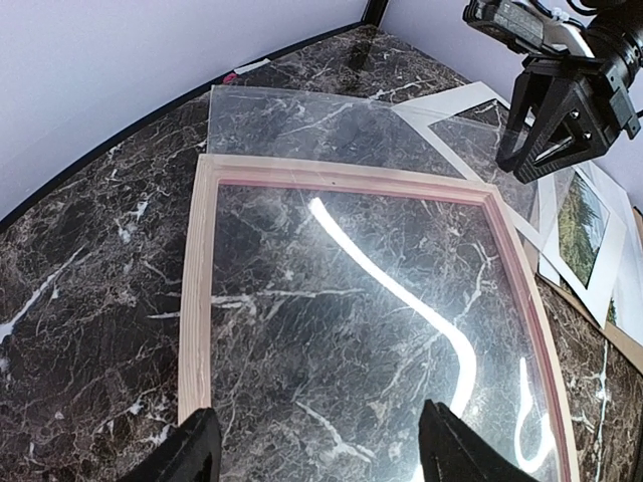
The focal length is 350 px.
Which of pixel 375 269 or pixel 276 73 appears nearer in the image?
pixel 375 269

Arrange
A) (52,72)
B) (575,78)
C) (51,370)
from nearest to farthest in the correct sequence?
(575,78) < (51,370) < (52,72)

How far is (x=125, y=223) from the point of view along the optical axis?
26.4cm

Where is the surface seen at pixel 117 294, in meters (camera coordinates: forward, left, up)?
(0.232, 0.149, -0.040)

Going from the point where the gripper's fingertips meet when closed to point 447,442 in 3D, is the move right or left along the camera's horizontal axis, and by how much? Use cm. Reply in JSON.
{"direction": "right", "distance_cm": 3.0}

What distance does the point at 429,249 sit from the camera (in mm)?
320

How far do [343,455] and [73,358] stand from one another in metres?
0.205

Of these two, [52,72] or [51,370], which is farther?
[52,72]

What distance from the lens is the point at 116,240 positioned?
10.02 inches

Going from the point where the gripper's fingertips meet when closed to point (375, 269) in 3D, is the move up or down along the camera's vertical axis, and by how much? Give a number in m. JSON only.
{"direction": "up", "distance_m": 0.030}

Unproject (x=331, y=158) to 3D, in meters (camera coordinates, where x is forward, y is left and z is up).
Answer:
(0.353, -0.019, 0.088)

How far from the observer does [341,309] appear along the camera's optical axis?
26.9 centimetres

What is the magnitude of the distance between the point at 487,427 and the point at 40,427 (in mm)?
349

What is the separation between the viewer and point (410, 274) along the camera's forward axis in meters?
0.300

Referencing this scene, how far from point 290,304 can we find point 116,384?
0.474ft

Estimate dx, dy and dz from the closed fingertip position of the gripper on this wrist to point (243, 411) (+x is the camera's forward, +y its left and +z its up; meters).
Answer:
(0.121, 0.050, -0.061)

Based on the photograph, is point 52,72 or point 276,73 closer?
point 52,72

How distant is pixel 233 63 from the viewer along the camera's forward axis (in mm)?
418

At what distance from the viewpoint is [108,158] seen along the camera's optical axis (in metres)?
0.294

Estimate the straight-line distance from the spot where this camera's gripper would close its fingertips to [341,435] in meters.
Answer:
0.150

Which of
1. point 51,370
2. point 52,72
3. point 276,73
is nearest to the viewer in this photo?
point 51,370

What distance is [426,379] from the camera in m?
0.251

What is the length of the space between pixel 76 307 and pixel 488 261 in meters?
0.383

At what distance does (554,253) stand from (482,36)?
1.535 feet

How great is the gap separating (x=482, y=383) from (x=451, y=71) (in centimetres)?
54.7

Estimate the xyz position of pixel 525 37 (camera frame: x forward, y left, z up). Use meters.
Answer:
(0.169, -0.140, 0.135)

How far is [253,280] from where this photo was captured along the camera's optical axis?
26.5 centimetres
